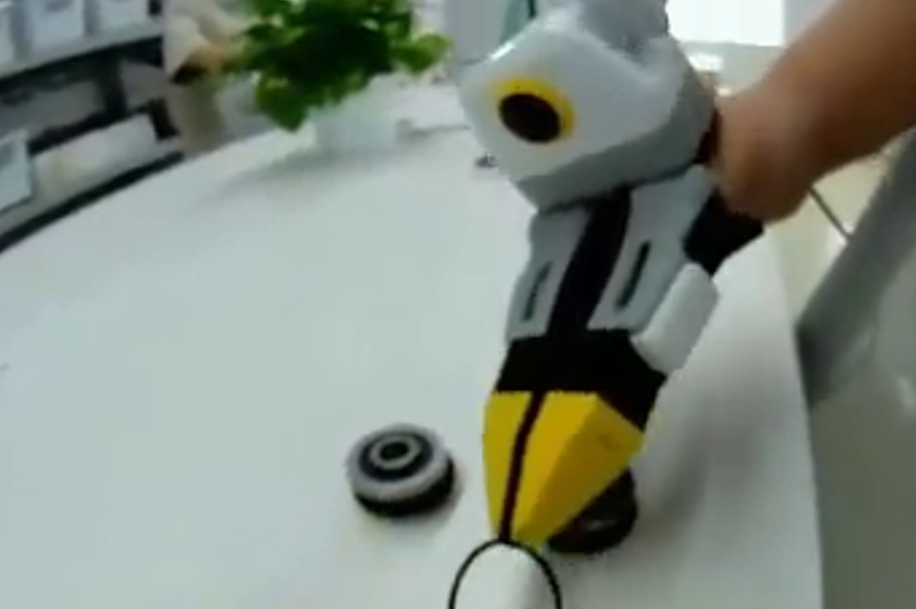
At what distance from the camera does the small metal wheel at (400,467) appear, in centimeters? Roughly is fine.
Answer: approximately 22 centimeters
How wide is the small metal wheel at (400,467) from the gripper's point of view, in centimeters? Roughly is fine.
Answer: approximately 4 centimeters
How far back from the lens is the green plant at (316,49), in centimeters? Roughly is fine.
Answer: approximately 72 centimeters
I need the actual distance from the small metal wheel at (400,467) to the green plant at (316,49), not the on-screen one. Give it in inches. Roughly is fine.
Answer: approximately 30 inches
